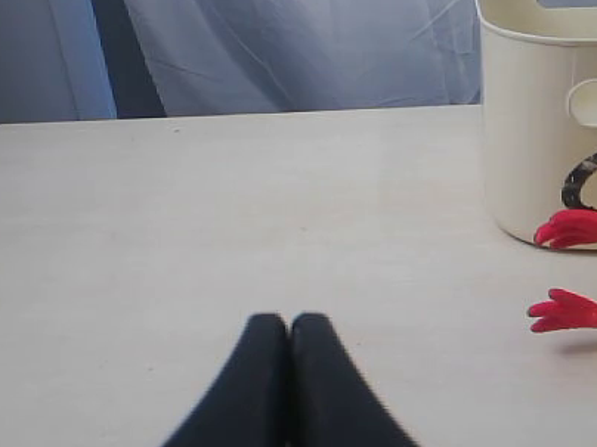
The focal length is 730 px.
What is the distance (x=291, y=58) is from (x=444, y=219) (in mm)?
432

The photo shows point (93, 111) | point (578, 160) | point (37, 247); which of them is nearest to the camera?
point (578, 160)

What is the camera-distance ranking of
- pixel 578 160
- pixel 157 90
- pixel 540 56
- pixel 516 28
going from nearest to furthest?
pixel 540 56, pixel 578 160, pixel 516 28, pixel 157 90

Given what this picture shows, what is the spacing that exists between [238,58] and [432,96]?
0.259 m

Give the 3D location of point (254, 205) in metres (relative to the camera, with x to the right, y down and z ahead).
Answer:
(-0.033, -0.014, 0.552)

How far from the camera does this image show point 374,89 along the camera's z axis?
857 millimetres

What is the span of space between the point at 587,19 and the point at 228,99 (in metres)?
0.507

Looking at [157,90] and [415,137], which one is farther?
[157,90]

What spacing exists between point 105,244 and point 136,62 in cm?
58.6

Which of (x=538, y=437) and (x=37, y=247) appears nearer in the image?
(x=538, y=437)

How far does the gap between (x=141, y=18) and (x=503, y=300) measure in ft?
2.218

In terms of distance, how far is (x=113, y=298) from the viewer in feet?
1.539

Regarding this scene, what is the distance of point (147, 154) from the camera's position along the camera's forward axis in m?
0.645

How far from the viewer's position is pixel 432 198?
0.541 m

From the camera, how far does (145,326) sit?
442 millimetres

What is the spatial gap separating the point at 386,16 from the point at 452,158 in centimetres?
27.8

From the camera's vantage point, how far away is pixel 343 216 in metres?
0.530

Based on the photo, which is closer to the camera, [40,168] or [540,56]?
[540,56]

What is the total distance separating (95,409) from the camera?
1.280ft

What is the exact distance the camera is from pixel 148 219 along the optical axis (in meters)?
0.548

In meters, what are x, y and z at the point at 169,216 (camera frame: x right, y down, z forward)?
(-0.098, -0.006, 0.550)

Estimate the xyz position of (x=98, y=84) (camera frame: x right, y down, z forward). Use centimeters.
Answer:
(-30.7, -21.3, 109.9)

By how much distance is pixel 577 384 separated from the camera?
0.379 metres
